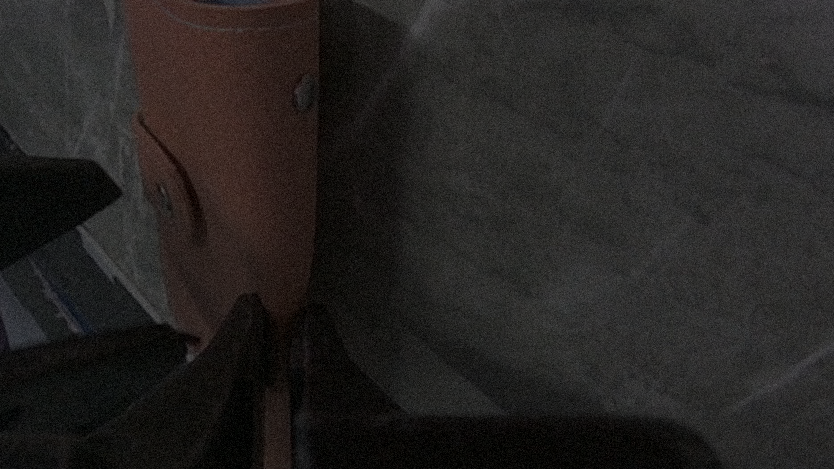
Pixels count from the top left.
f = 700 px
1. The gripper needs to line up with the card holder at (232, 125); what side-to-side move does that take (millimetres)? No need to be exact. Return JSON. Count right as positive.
{"right_mm": -12}
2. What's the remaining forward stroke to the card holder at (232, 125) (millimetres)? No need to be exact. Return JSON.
{"answer_mm": 14}
